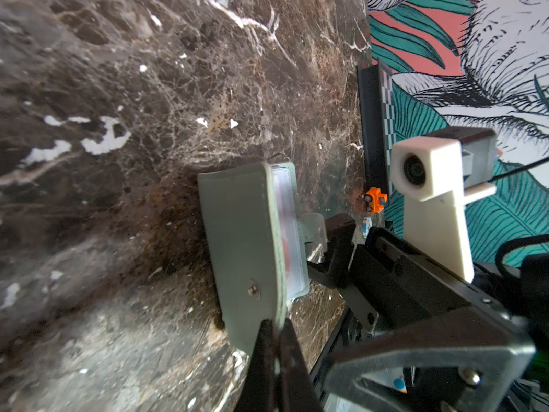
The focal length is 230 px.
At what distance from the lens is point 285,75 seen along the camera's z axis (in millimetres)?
230

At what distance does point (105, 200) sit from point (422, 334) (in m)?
0.156

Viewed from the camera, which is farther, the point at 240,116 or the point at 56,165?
the point at 240,116

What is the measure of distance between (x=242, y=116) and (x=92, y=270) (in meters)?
0.133

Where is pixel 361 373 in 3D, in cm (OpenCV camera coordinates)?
(3.8, 6.8, 10.2)

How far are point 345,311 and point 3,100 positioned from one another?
1.266 ft

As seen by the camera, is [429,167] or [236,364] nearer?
[429,167]

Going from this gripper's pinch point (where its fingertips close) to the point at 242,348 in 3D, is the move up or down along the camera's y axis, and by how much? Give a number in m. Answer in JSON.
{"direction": "down", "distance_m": 0.034}

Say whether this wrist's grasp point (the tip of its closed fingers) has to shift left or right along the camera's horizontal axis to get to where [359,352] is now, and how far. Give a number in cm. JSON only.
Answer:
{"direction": "right", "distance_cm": 3.7}

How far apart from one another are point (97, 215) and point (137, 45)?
0.277ft

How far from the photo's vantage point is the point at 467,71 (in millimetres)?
482

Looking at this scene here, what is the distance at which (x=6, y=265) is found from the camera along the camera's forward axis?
8.4cm

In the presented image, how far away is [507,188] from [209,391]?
0.659 meters

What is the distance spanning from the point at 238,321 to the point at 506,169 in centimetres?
63.6

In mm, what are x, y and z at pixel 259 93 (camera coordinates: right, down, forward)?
(-13, -91, 197)

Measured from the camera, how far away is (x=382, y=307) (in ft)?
0.590

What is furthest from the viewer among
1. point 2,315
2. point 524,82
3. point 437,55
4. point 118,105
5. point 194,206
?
point 437,55

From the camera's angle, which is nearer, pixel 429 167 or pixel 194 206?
pixel 429 167

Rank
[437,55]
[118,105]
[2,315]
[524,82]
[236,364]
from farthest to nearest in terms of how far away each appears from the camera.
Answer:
1. [437,55]
2. [524,82]
3. [236,364]
4. [118,105]
5. [2,315]

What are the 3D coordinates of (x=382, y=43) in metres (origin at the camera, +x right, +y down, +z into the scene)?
(0.267, -0.375, 0.557)

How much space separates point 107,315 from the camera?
0.354 feet

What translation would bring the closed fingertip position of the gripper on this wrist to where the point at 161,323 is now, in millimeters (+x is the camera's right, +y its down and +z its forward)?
(-61, 11, 32)

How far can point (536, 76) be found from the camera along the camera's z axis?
16.93 inches

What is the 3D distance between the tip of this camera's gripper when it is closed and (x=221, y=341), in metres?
0.085

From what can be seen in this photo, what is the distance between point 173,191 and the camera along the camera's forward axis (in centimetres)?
13.4

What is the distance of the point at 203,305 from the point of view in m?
0.149

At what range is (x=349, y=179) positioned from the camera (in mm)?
375
